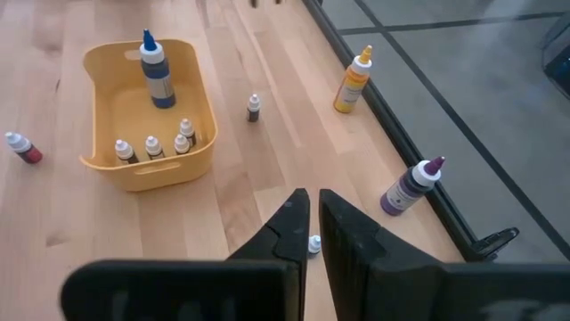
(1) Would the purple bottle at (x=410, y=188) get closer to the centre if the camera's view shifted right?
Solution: yes
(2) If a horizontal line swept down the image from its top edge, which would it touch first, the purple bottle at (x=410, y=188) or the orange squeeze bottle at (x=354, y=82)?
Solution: the orange squeeze bottle
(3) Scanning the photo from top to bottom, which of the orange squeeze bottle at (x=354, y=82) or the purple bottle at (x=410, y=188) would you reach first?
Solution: the orange squeeze bottle
